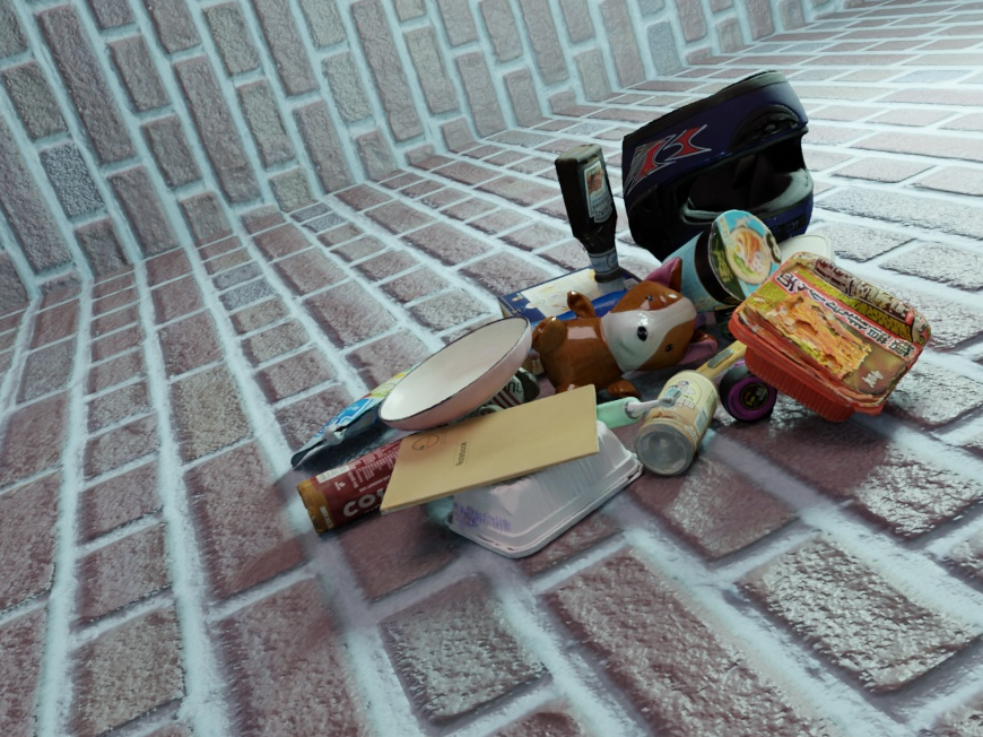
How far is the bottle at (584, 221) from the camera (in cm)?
134.6
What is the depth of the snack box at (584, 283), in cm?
143.6
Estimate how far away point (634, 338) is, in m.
1.104
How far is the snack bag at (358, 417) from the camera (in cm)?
126.9
